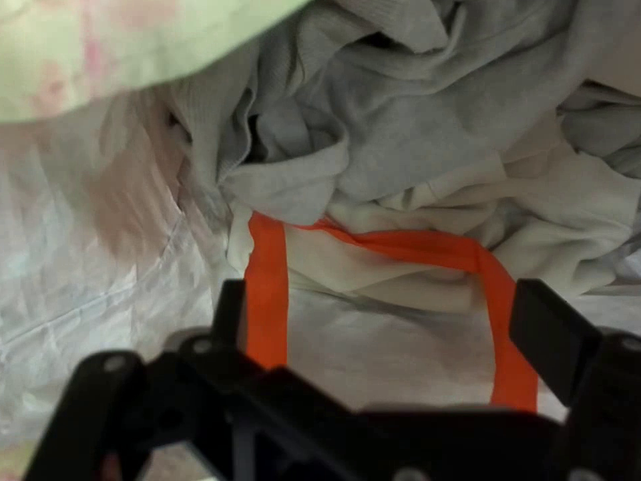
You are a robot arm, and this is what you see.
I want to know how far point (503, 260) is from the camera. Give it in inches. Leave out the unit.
16.7
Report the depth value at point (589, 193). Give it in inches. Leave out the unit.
15.5
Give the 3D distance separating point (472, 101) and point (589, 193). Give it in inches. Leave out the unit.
6.1
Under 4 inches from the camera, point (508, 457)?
Yep
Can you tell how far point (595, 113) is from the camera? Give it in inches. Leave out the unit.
13.0
